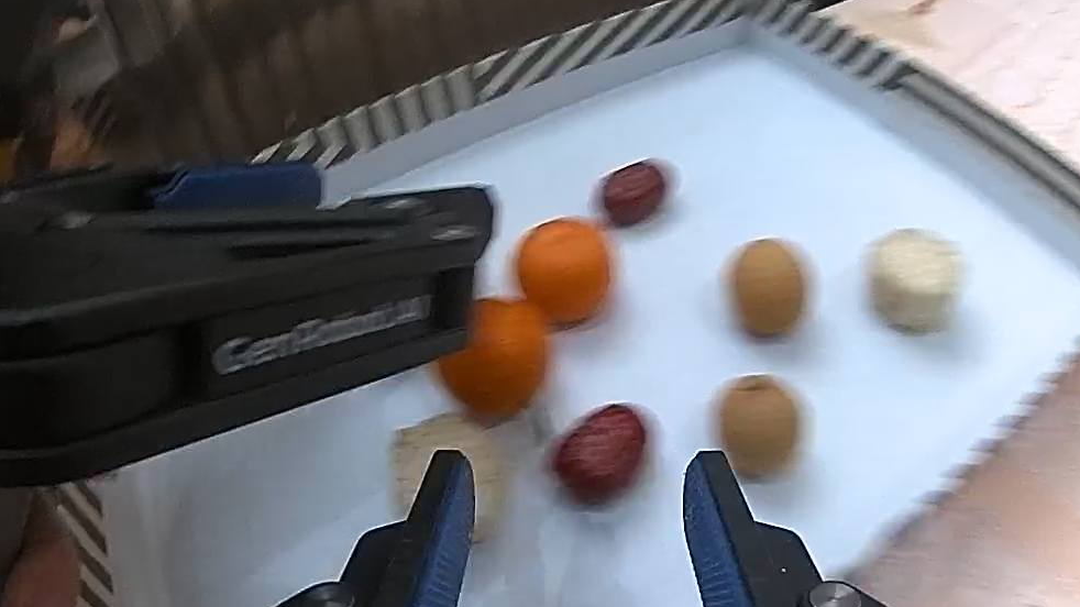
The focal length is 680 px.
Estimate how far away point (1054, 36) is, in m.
0.330
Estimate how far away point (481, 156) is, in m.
0.274
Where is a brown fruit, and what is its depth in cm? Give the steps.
Pixel: (760, 415)
Edges: (718, 426), (801, 426)
Size in the image = 801 - 718 = 83 px
Actual size: about 2.0 cm
Distance = focal length * actual size / size in the image = 680 * 2.0 / 83 = 16.4 cm
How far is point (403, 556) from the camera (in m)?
0.087
